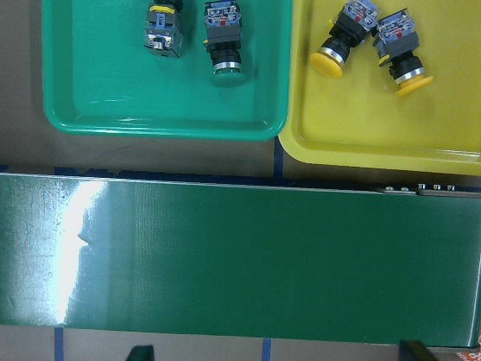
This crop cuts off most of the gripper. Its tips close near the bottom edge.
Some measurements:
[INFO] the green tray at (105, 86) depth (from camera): 43 cm
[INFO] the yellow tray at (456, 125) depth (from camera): 43 cm
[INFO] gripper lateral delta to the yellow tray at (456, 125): 22 cm to the right
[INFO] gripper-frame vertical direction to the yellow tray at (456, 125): up
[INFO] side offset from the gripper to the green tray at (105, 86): 16 cm to the left
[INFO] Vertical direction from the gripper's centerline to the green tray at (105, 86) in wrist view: up
